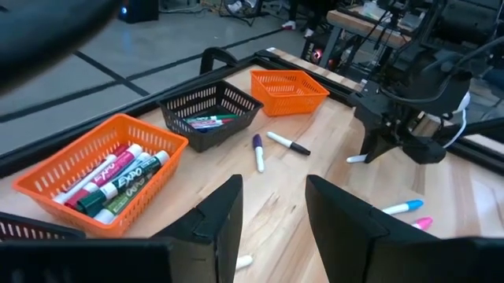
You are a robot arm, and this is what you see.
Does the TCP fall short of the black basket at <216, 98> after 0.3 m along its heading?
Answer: yep
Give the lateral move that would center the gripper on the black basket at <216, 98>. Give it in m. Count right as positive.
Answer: -0.088
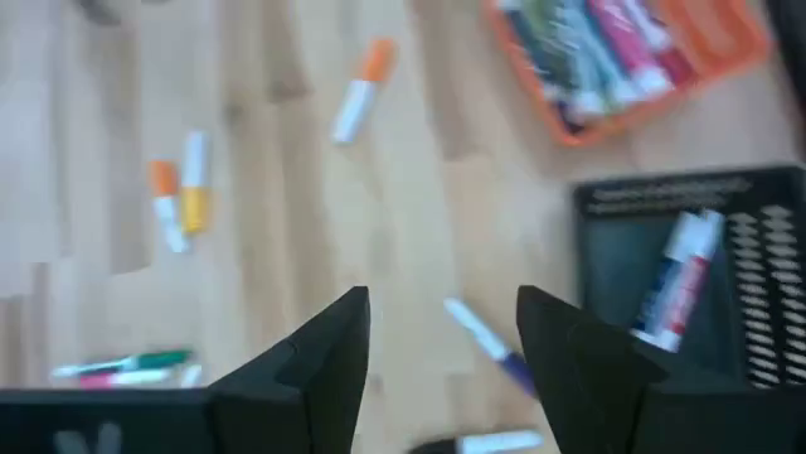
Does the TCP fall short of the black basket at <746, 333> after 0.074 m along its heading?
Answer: yep
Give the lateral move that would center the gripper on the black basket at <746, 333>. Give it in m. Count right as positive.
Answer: +0.190
